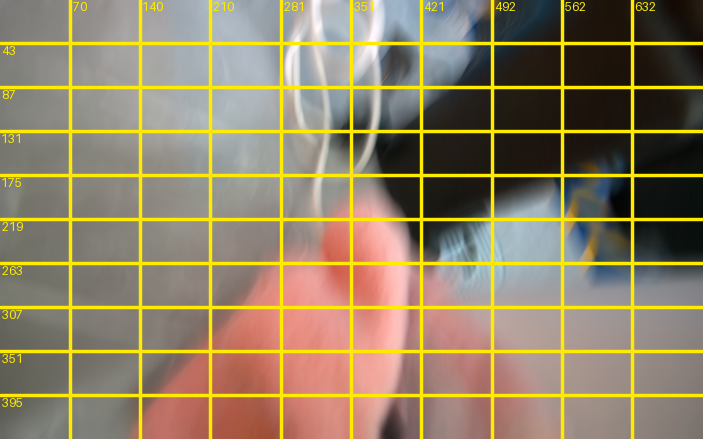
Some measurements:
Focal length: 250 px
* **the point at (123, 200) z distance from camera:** 15.1 cm
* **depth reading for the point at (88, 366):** 12.4 cm
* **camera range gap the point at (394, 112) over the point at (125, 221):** 16.0 cm
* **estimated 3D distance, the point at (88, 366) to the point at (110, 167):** 10.5 cm
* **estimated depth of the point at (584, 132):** 13.7 cm
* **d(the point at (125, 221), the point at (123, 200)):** 1.3 cm
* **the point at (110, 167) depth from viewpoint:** 15.2 cm
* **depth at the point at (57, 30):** 15.9 cm
